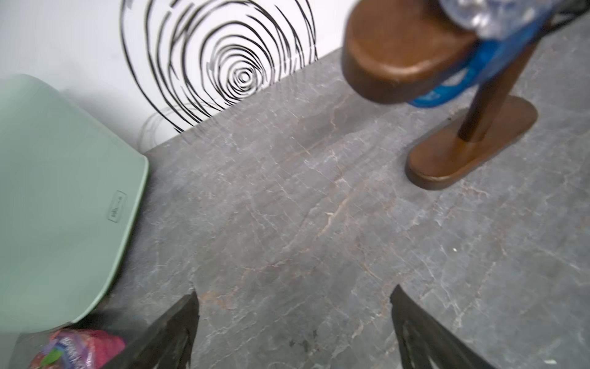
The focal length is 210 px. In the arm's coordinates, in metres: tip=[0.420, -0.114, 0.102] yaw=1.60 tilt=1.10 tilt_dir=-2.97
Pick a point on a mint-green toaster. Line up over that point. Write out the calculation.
Mint-green toaster: pixel (63, 198)
Spot straight below the gripper: (325, 319)
Offset right in the image ≈ -0.245 m
Offset up in the image ≈ 0.099 m
Image right, in the arm's axes = (cos(yaw), sin(yaw)) = (cos(1.60), sin(1.60)) = (-0.029, 1.000)
Image up, in the arm's axes = (-sin(yaw), cos(yaw)) = (-1.000, -0.029)
Move = offset right * image right + offset up * image up = -0.245 * (-0.029, 1.000) + 0.099 * (-1.000, -0.029) = (-0.092, -0.248) m
Goal = tip + move = (0.420, -0.114) + (-0.092, -0.248) = (0.328, -0.362) m
Length of the move = sqrt((-0.092)^2 + (-0.248)^2) = 0.265 m
Already lined up (within 0.02 m)? 0.265 >= 0.02, so no
